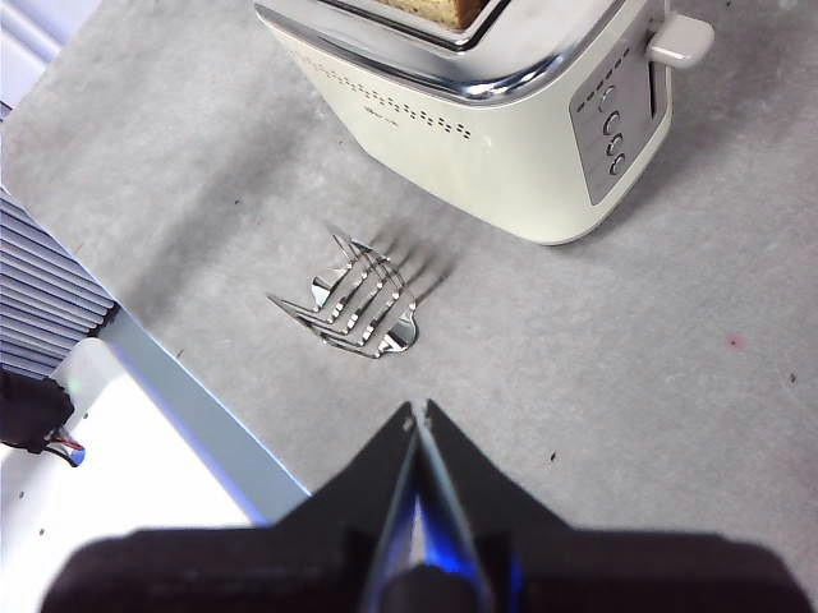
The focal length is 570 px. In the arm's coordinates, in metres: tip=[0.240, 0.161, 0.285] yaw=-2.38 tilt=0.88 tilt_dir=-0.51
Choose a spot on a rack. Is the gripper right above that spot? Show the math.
Rack: at (358, 304)
Going straight down, the gripper lands at: (562, 541)
Gap right in the image: about -0.146 m
Gap up in the image: about 0.182 m
Image right, in the arm's axes = (cos(yaw), sin(yaw)) = (cos(-2.38), sin(-2.38)) = (-0.724, -0.690)
Image up, in the arm's axes = (-sin(yaw), cos(yaw)) = (0.690, -0.724)
Move = gap right * image right + gap up * image up = -0.146 * (-0.724, -0.690) + 0.182 * (0.690, -0.724) = (0.231, -0.031) m
Goal = tip + move = (0.240, 0.161) + (0.231, -0.031) = (0.471, 0.130) m
Length of the move = sqrt(0.231^2 + (-0.031)^2) = 0.233 m
Lined up (within 0.02 m)? 0.233 >= 0.02, so no
